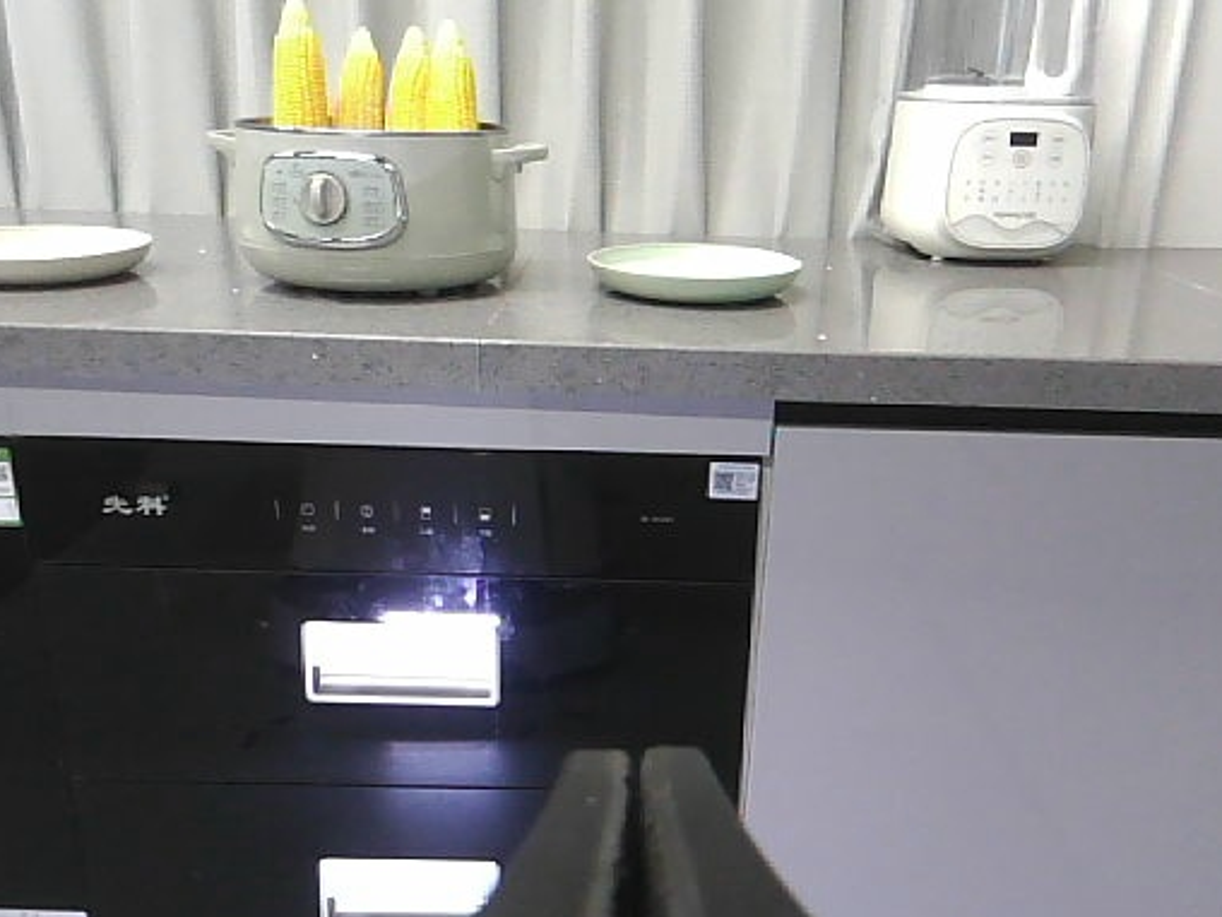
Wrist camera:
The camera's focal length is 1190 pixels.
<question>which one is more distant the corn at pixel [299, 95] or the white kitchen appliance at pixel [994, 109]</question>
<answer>white kitchen appliance</answer>
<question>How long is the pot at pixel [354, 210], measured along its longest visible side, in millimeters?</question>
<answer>244</answer>
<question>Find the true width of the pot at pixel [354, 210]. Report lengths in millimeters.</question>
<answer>126</answer>
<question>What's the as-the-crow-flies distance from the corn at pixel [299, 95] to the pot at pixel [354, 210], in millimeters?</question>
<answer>175</answer>
